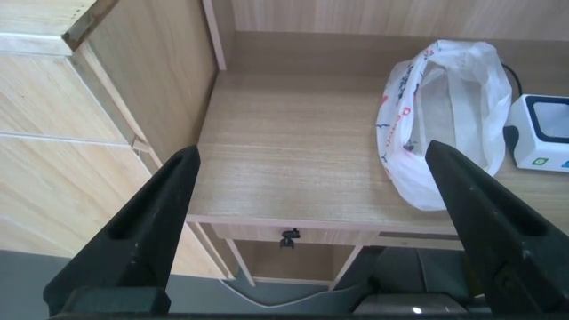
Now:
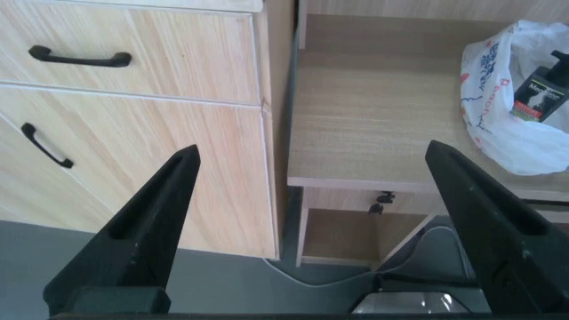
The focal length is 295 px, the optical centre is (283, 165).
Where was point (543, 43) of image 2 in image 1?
[470, 62]
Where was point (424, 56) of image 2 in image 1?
[352, 76]
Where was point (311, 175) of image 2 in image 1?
[204, 212]
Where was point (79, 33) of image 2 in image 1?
out of view
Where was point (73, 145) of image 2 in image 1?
out of view
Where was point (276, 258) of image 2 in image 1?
[230, 277]
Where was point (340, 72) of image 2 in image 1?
[259, 95]
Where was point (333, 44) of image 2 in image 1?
[258, 63]
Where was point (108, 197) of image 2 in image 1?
[33, 224]
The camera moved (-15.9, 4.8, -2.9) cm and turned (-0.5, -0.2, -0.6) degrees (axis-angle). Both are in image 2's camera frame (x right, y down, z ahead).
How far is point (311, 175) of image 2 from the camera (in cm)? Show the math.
Same point in image 1: (204, 212)
Lens distortion: small
Without the rotation = (204, 212) rotated by (0.5, 0.2, 0.6) degrees = (205, 208)
Disparity in x = 205 - 311 = -106 px
Pixels from centre = 205 - 283 = -78 px
Depth = (focal length * move right - pixels from centre * move ahead) / disparity = (295 * (-15.9) - (-78) * (-2.9)) / (-106) = (-4690.5 - 226.2) / (-106) = -4916.7 / (-106) = 46.4 cm
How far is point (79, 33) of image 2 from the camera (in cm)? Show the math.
Same point in image 1: out of view, so can't triangulate
Estimated depth ≈ 32.8 cm
